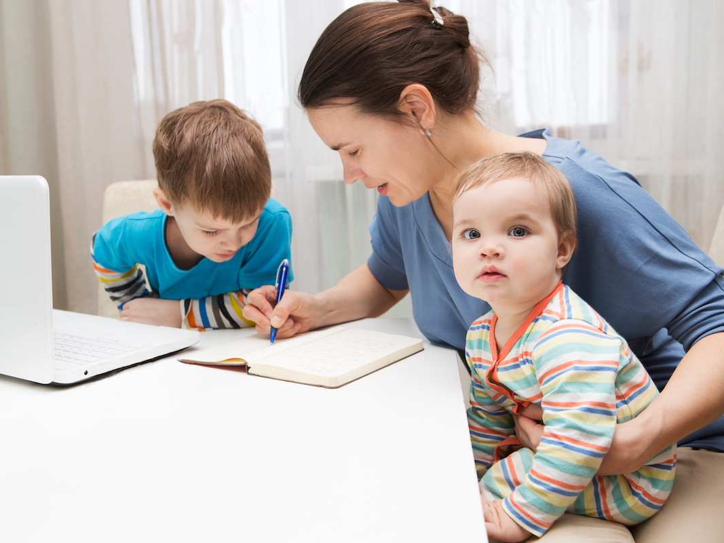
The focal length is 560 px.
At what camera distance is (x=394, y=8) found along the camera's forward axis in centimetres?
95

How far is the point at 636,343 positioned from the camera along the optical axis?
2.85ft

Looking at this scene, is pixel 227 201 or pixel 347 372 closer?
pixel 347 372

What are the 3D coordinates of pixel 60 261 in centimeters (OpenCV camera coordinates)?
(-128, -4, 233)

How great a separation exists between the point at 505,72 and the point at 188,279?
1.24 metres

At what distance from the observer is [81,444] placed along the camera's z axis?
1.91 feet

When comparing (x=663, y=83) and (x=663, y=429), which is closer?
(x=663, y=429)

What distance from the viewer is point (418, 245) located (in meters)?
1.09

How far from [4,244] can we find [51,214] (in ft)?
5.93

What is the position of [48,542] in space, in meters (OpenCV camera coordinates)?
(-0.24, 0.20, 0.42)

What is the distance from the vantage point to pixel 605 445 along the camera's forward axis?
60 centimetres

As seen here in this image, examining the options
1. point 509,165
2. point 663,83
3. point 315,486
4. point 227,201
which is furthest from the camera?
point 663,83

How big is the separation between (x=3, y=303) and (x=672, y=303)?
90 centimetres

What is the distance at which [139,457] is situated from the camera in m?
0.55

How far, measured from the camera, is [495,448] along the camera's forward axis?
2.53 feet

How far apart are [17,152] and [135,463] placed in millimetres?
2223

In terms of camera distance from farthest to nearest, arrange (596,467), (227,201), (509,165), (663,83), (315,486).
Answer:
1. (663,83)
2. (227,201)
3. (509,165)
4. (596,467)
5. (315,486)

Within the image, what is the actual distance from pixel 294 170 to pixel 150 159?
0.62 m

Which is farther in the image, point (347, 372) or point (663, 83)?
point (663, 83)

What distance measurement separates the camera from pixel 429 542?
421 mm

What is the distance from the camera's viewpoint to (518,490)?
2.04 ft

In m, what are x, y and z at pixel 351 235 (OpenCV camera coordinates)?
(-0.04, -0.13, 2.06)

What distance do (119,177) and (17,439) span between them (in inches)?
73.4
